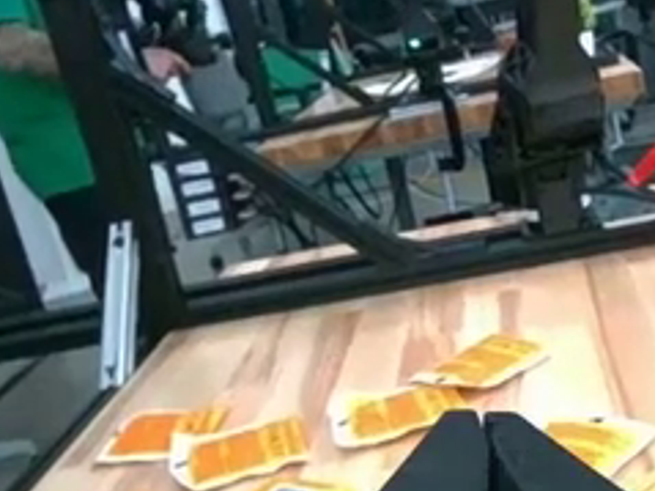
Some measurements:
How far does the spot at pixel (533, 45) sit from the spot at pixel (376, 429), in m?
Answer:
0.321 meters
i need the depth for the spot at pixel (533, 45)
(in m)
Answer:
0.668 meters
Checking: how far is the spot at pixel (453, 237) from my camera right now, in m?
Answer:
0.815 meters
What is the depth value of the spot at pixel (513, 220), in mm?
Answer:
810 millimeters
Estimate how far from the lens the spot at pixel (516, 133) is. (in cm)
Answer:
71.3 centimeters
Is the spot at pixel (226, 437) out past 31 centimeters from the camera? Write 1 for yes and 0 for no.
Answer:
1
